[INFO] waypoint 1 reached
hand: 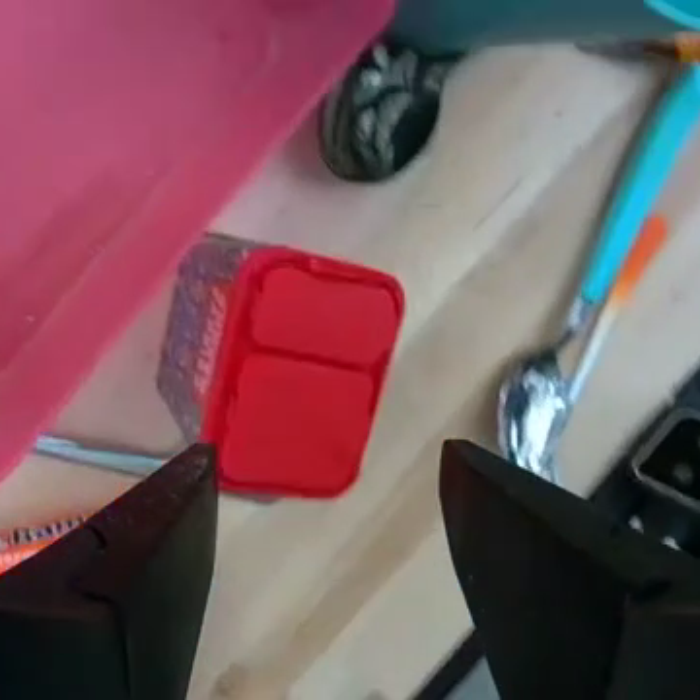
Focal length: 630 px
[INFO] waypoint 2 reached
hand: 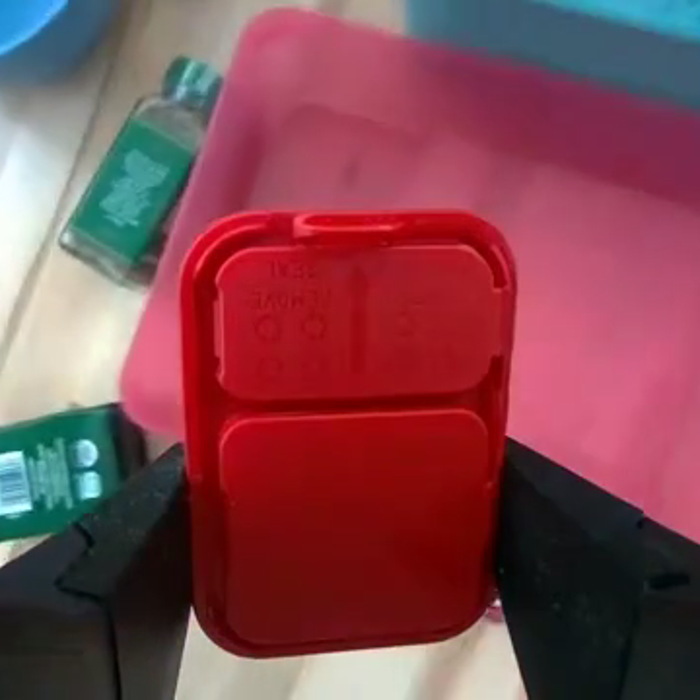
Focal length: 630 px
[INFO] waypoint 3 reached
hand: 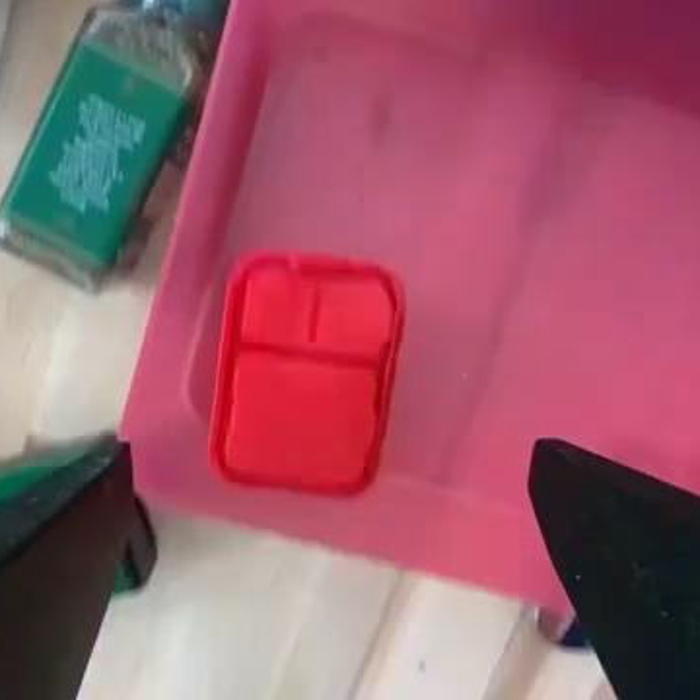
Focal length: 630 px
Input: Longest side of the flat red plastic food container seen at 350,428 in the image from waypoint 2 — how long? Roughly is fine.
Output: I'd guess 7cm.
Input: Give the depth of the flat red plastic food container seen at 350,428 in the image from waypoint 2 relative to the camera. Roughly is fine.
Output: Maybe 9cm.
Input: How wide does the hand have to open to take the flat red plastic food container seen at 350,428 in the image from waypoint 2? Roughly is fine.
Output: Approximately 5cm.
